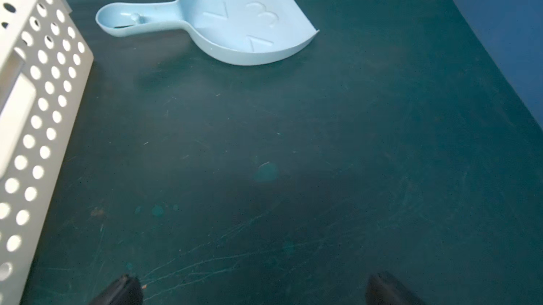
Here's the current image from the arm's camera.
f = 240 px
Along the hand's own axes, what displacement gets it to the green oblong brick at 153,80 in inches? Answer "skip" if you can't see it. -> skip
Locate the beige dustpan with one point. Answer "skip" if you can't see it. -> skip
